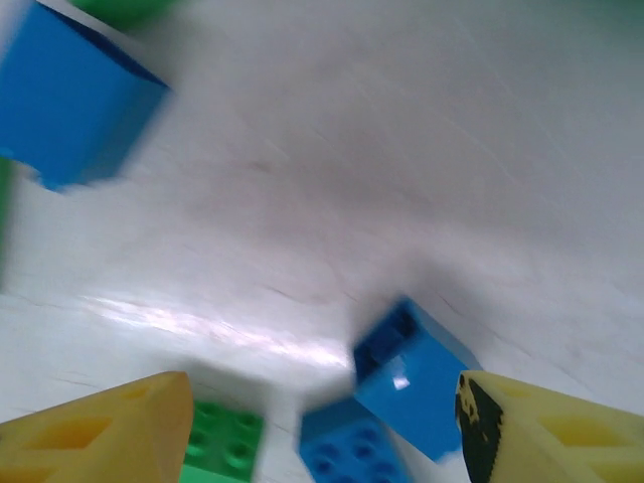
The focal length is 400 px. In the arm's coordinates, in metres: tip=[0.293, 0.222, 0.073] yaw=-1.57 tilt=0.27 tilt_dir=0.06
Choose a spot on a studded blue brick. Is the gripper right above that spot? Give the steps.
Studded blue brick: pixel (342, 448)
Going straight down, the gripper lands at: (325, 305)
Error right in the image ≈ 0.006 m
Error up in the image ≈ -0.050 m
Image right, in the arm's axes = (cos(yaw), sin(yaw)) = (cos(-1.57), sin(-1.57)) = (0.001, -1.000)
Image up, in the arm's axes = (-sin(yaw), cos(yaw)) = (1.000, 0.001)
Move = error right · image right + error up · image up = 0.006 · (0.001, -1.000) + (-0.050) · (1.000, 0.001) = (-0.050, -0.006) m
Target = tip + move = (0.293, 0.222) + (-0.050, -0.006) = (0.243, 0.216) m
Distance to move = √((-0.050)² + (-0.006)²) = 0.050 m
Lined up (within 0.02 m)? 0.050 ≥ 0.02, so no
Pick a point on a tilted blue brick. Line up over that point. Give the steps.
Tilted blue brick: pixel (413, 372)
Going straight down, the gripper lands at: (325, 305)
Error right in the image ≈ 0.028 m
Error up in the image ≈ -0.012 m
Image right, in the arm's axes = (cos(yaw), sin(yaw)) = (cos(-1.57), sin(-1.57)) = (0.001, -1.000)
Image up, in the arm's axes = (-sin(yaw), cos(yaw)) = (1.000, 0.001)
Move = error right · image right + error up · image up = 0.028 · (0.001, -1.000) + (-0.012) · (1.000, 0.001) = (-0.012, -0.028) m
Target = tip + move = (0.293, 0.222) + (-0.012, -0.028) = (0.281, 0.194) m
Distance to move = √((-0.012)² + (-0.028)²) = 0.030 m
Lined up to begin with (within 0.02 m)? 0.030 ≥ 0.02, so no
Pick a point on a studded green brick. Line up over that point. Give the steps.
Studded green brick: pixel (226, 443)
Going straight down, the gripper lands at: (325, 305)
Error right in the image ≈ -0.036 m
Error up in the image ≈ -0.048 m
Image right, in the arm's axes = (cos(yaw), sin(yaw)) = (cos(-1.57), sin(-1.57)) = (0.001, -1.000)
Image up, in the arm's axes = (-sin(yaw), cos(yaw)) = (1.000, 0.001)
Move = error right · image right + error up · image up = -0.036 · (0.001, -1.000) + (-0.048) · (1.000, 0.001) = (-0.048, 0.036) m
Target = tip + move = (0.293, 0.222) + (-0.048, 0.036) = (0.245, 0.258) m
Distance to move = √((-0.048)² + 0.036²) = 0.060 m
Lined up to begin with (within 0.02 m)? 0.060 ≥ 0.02, so no
